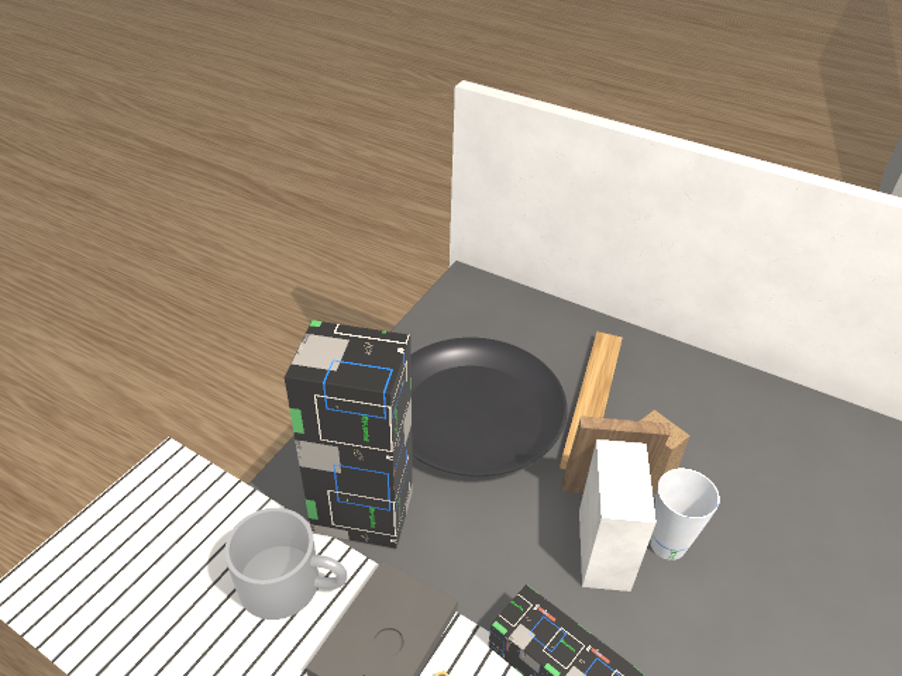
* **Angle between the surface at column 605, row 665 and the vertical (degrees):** 90
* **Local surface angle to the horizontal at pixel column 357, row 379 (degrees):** 1
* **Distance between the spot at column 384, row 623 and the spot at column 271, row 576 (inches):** 5
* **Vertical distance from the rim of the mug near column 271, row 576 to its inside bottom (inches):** 2
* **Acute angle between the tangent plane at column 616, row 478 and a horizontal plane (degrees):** 0
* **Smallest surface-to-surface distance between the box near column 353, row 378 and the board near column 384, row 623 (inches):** 1
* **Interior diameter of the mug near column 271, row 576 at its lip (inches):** 3
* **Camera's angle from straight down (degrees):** 47
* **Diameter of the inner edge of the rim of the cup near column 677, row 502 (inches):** 2
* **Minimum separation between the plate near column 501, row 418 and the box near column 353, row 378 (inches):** 1
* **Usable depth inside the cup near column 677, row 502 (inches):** 3
